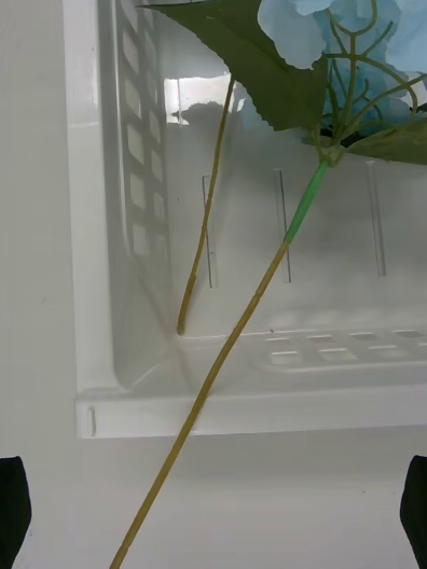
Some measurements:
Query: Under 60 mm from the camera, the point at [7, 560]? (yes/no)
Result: No.
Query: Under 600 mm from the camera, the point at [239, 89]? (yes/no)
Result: Yes.
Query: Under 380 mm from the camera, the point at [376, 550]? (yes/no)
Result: Yes.
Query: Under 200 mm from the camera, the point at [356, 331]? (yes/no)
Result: No.
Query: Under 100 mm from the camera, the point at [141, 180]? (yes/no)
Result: No.
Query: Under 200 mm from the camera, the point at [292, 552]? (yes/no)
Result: No.
